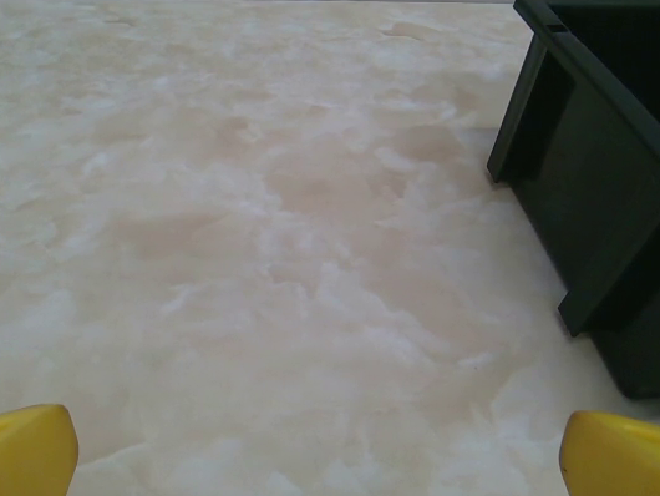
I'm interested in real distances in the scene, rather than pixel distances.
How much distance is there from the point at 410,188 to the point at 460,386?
108mm

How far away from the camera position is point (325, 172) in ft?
0.834

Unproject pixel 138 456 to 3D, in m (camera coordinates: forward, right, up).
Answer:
(0.153, -0.061, -0.067)

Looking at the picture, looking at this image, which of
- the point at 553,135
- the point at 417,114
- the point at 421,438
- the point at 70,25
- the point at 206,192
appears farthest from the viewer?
the point at 70,25

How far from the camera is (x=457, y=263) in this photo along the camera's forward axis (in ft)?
0.708

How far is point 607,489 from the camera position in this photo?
3.22 inches

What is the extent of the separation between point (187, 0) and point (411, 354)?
35.3cm

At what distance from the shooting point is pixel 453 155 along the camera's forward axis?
26.9cm

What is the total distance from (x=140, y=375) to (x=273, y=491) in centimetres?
6.3

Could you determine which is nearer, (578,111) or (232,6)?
(578,111)

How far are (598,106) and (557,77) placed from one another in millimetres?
34

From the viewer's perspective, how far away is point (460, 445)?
16.1cm

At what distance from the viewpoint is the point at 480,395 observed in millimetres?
174

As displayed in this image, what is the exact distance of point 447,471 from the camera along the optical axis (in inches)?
6.12

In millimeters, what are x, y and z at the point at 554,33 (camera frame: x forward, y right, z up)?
(195, 88, 84)

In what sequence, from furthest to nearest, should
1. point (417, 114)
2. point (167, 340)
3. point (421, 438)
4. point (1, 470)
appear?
point (417, 114), point (167, 340), point (421, 438), point (1, 470)

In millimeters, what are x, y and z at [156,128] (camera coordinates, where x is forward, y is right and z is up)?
(274, -98, 67)

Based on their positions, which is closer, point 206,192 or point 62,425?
point 62,425

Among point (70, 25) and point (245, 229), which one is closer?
point (245, 229)

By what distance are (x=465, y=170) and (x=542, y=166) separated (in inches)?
1.86

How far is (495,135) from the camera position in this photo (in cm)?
28.4

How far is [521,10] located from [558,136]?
0.192 ft

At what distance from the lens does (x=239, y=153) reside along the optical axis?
262 millimetres
